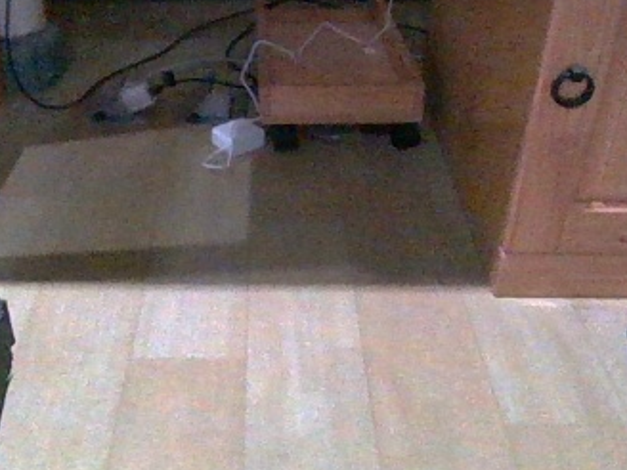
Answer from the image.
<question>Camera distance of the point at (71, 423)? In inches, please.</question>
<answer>30.1 inches</answer>
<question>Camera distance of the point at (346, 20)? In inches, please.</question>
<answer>56.1 inches</answer>
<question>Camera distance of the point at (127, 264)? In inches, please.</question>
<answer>37.9 inches</answer>
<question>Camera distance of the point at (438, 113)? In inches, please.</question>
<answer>45.6 inches</answer>
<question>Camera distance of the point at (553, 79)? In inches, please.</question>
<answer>30.9 inches</answer>
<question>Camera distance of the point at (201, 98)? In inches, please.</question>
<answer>52.3 inches</answer>
